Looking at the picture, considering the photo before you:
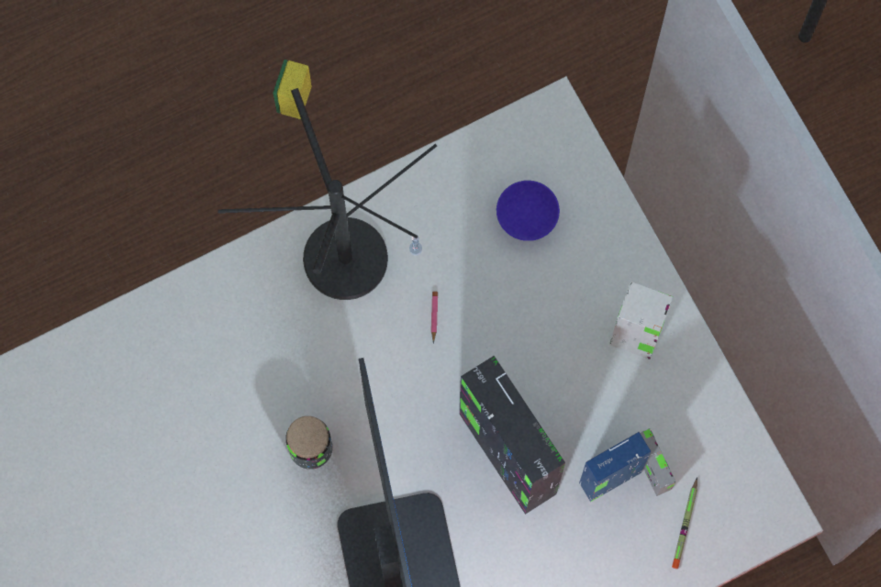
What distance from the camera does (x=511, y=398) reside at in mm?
3435

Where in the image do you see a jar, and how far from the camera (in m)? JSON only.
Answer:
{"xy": [309, 442], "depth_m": 3.596}

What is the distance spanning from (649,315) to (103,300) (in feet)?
5.05

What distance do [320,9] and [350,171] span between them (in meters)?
0.36

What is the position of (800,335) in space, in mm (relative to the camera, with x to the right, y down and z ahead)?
(620, 72, 3999)

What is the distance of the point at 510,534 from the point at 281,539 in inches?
14.24

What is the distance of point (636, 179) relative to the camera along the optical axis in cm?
461.0

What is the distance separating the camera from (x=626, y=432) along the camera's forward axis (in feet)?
12.15

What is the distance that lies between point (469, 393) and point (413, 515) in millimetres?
290

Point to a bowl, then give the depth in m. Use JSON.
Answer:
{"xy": [528, 210], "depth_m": 3.792}

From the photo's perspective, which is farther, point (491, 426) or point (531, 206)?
point (531, 206)

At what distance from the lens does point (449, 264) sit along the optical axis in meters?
3.77

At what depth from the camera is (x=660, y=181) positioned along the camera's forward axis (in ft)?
14.53

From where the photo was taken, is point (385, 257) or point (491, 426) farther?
point (385, 257)

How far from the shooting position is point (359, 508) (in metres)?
3.66

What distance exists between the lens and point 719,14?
3561 mm

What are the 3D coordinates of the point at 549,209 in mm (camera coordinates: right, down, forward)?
(177, -137, 3787)

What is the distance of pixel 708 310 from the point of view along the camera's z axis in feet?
14.95

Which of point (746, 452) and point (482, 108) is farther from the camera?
point (482, 108)
